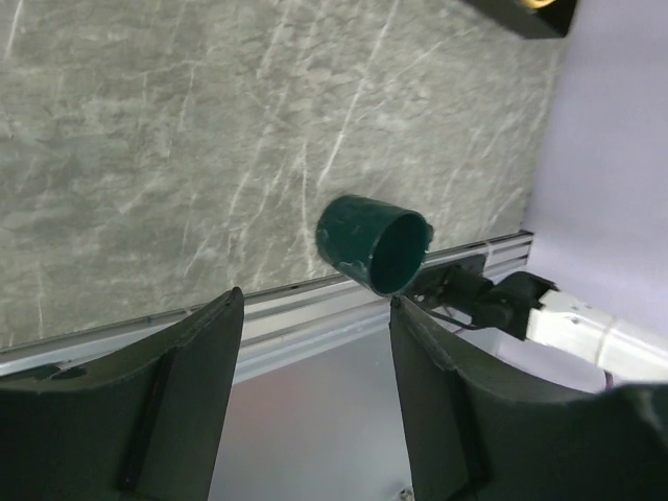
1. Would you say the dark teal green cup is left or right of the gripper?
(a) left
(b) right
b
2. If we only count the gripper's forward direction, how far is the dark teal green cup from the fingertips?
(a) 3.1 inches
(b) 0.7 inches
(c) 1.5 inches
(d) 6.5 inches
d
